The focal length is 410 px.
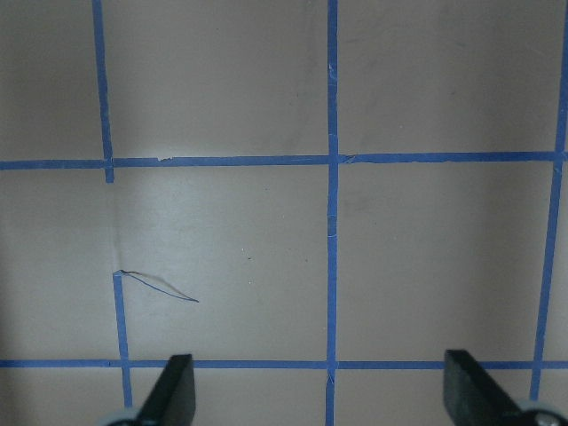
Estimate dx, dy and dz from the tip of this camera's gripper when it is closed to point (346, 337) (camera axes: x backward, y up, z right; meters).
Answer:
(-0.321, -0.088, 0.059)

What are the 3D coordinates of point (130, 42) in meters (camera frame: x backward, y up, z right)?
(-0.430, 0.178, -0.162)

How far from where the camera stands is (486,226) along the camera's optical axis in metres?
0.452

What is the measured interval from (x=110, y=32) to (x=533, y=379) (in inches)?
24.12

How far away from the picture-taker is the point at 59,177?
458 millimetres

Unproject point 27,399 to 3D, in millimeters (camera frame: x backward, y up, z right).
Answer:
(-510, -233, -321)

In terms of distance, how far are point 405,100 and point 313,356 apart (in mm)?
306

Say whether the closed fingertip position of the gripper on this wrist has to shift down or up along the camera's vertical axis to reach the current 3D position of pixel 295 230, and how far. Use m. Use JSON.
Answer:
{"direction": "up", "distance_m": 0.038}

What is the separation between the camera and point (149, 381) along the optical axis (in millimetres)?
499

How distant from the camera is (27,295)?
19.09 inches

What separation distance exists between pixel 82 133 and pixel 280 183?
22.2 cm

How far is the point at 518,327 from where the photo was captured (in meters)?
0.472

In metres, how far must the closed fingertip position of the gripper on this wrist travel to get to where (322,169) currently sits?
0.307

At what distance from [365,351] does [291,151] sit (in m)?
0.247

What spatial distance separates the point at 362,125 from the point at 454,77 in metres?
0.105

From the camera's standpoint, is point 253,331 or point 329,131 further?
point 253,331

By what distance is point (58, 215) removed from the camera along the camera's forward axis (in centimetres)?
46.6

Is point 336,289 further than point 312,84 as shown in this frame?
Yes

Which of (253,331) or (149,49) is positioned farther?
(253,331)

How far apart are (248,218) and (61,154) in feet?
0.711

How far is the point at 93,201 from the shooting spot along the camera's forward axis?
0.462 m

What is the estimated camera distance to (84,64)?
436 millimetres

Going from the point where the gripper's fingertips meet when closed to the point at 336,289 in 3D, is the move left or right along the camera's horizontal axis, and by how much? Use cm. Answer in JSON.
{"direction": "right", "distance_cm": 4.6}

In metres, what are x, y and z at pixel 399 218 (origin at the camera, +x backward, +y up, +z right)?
(-0.454, -0.006, 0.125)

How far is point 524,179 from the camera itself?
1.451 feet
